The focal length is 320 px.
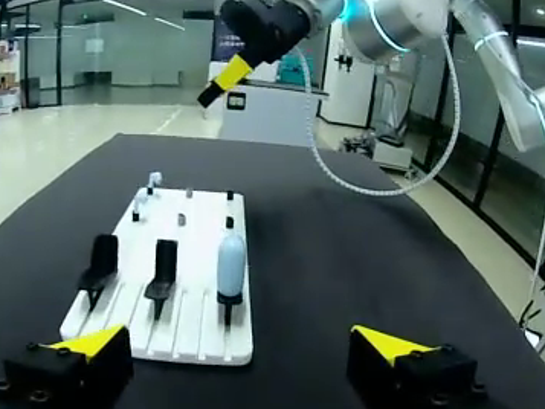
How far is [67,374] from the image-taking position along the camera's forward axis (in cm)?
5.8

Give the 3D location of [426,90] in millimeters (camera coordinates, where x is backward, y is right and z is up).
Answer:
(-3262, 1798, 1316)

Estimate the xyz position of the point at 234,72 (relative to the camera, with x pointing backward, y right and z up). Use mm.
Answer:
(-337, -41, 148)

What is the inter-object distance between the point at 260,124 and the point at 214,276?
1938 millimetres

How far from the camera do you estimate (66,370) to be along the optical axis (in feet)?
0.194

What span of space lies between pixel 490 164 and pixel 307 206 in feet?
8.580

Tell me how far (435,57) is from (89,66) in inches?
192.12

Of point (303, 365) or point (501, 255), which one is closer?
point (303, 365)

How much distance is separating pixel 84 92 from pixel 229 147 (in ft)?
15.959

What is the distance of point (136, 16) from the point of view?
3941 millimetres

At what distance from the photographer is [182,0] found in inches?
154.67

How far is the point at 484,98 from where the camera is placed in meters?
2.376

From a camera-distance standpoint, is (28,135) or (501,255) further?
(28,135)

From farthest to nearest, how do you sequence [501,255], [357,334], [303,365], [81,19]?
1. [81,19]
2. [501,255]
3. [303,365]
4. [357,334]

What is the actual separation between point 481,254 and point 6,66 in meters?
6.269

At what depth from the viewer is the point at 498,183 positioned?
220.6 cm

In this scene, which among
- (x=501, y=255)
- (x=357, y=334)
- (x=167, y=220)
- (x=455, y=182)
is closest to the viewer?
(x=357, y=334)

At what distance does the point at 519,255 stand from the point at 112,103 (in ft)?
17.300

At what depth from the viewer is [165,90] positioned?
14.121 ft

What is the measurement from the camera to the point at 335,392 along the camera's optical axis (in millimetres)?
201

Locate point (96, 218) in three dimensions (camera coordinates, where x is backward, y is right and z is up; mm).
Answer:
(-380, -231, -18)

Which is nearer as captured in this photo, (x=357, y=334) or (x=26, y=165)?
(x=357, y=334)

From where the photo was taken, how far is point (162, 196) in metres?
0.453
